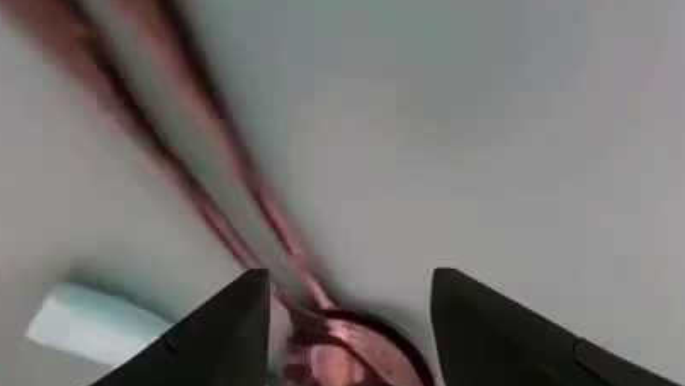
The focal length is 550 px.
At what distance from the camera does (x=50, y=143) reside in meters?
0.128

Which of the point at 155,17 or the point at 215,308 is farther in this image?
the point at 155,17

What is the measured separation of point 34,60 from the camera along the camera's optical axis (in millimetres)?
118

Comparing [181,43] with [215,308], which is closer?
[215,308]

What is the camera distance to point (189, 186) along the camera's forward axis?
13.4 centimetres

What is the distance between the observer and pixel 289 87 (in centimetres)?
12.2

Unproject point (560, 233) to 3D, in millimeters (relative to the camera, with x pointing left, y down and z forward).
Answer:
(-54, 10, 141)

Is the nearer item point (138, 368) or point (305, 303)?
point (138, 368)

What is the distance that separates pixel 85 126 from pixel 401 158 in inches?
2.91

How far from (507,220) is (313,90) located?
0.057 metres

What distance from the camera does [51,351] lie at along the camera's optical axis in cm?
15.9

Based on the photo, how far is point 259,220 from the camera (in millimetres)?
139

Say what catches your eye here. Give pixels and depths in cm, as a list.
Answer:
- teal handle [104,325]: 15.3 cm

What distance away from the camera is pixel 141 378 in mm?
63

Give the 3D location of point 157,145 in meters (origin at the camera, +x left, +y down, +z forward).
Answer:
(0.044, -0.011, 0.128)

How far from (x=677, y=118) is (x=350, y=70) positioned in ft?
0.239

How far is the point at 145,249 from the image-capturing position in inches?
5.62

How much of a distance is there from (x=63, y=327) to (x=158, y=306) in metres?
0.030
